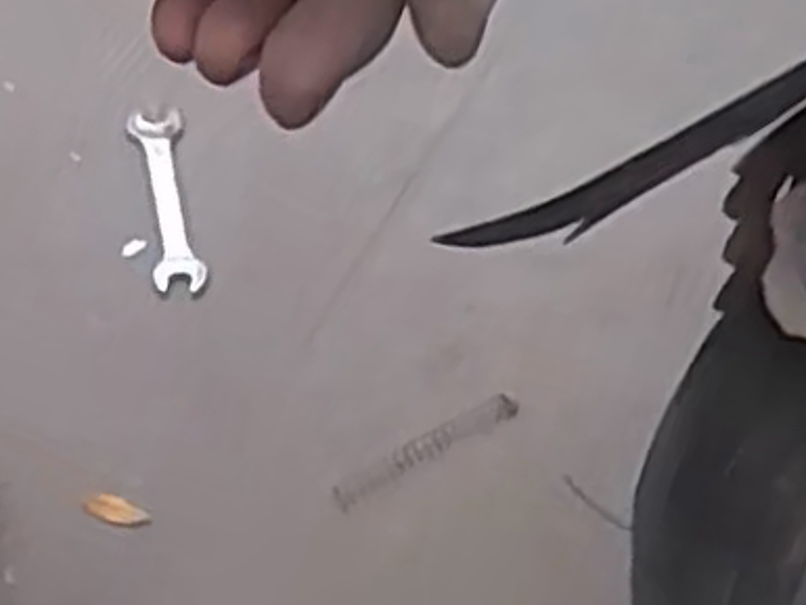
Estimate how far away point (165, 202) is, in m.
0.738
